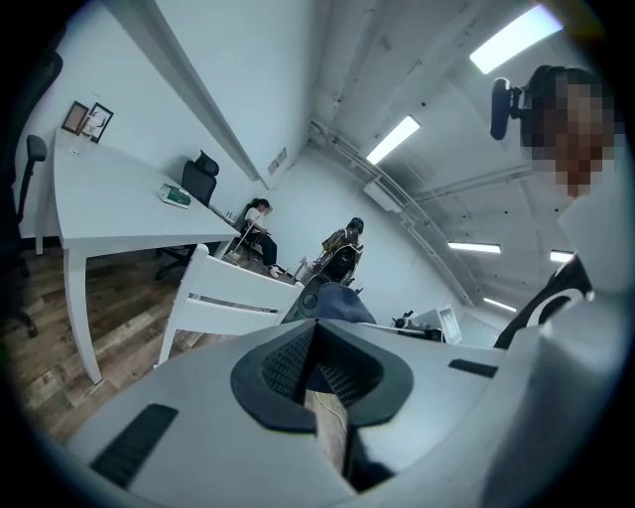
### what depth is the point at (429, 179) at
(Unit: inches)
That's 91.7in.

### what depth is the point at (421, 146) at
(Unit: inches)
That's 72.6in.

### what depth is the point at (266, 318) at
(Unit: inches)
That's 18.0in.

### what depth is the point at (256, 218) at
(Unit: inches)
That's 97.1in.

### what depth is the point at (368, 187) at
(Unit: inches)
That's 121.3in.

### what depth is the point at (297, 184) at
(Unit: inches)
That's 130.1in.

